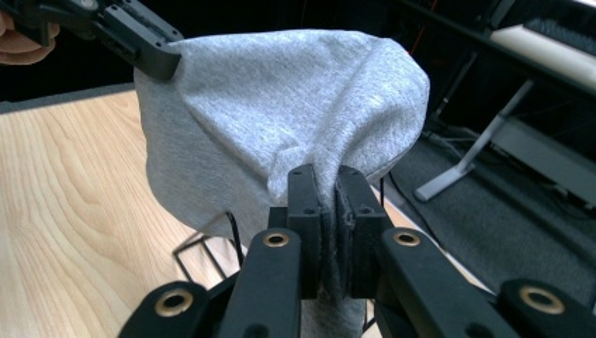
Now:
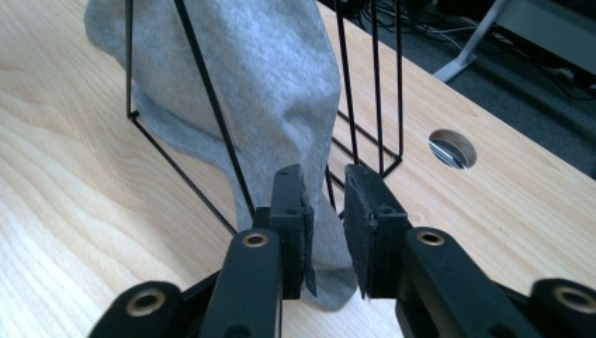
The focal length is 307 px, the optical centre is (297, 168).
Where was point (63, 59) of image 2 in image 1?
[129, 195]
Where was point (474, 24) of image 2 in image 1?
[473, 136]
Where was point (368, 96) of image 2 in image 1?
hidden
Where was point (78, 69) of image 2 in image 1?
[138, 205]
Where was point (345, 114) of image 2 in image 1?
hidden
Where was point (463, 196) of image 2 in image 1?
out of view
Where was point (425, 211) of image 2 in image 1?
out of view
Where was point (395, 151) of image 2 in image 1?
hidden
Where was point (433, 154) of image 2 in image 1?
hidden
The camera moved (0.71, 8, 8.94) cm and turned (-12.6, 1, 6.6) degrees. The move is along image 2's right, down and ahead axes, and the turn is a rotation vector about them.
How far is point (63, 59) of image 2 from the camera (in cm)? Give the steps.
Match in image 1: (129, 195)
Lens distortion: small
With the camera's turn undone = (129, 195) rotated by (12.6, -1, -6.6) degrees = (123, 147)
Shift in y = 147 - 59 = 88 px
Pixels from centre = 147 - 168 = -21 px
Depth = (focal length · move down - pixels from centre · move ahead) / shift = (307 · 8 - (-21) · 8.94) / 88 = (2456 - (-187.74)) / 88 = 2643.74 / 88 = 30.0 cm
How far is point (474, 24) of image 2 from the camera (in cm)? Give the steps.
Match in image 1: (473, 136)
Lens distortion: small
With the camera's turn undone = (473, 136) rotated by (12.6, -1, -6.6) degrees = (467, 45)
Shift in y = 45 - 24 = 21 px
Pixels from centre = 45 - 168 = -123 px
Depth = (focal length · move down - pixels from centre · move ahead) / shift = (307 · 8 - (-123) · 8.94) / 21 = (2456 - (-1099.62)) / 21 = 3555.62 / 21 = 169.3 cm
